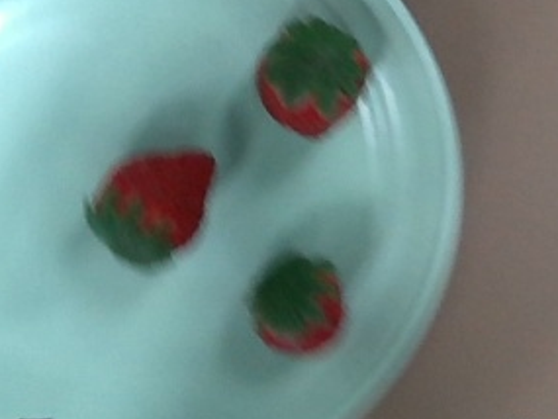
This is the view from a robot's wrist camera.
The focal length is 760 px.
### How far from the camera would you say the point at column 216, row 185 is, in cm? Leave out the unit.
24.0

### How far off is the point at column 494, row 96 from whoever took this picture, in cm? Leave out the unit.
25.5

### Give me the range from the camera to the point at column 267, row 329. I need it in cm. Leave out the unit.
24.0

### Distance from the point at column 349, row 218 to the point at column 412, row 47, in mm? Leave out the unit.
62

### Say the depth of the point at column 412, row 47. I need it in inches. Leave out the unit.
8.6

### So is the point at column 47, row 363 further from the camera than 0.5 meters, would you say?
No

